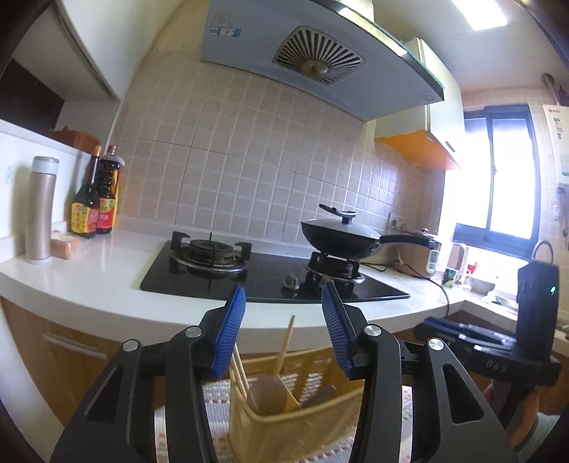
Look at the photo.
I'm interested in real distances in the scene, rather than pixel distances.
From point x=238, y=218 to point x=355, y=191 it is 606 mm.
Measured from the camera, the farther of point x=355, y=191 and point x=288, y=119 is point x=355, y=191.
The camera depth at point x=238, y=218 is 870 mm.
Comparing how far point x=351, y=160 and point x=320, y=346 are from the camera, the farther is point x=351, y=160.
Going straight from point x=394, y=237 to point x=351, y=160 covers 618 mm.
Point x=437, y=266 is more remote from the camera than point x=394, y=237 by 484 mm.
